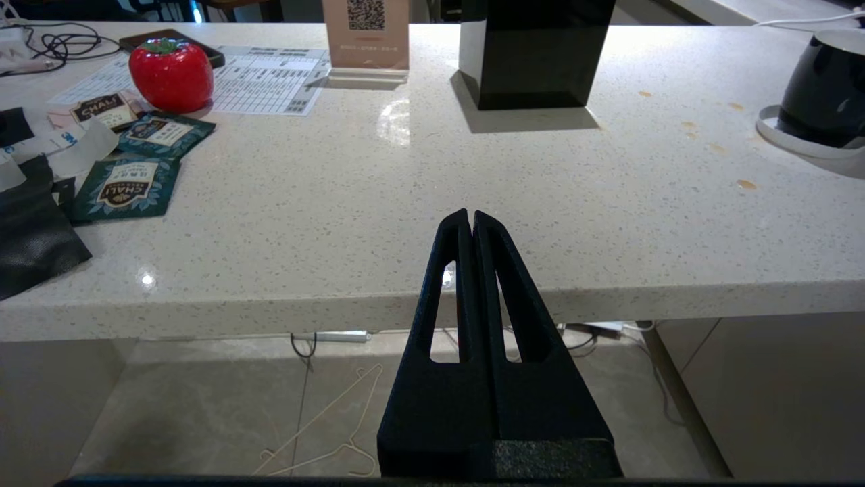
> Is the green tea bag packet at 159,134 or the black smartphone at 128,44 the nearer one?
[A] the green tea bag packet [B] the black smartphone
A
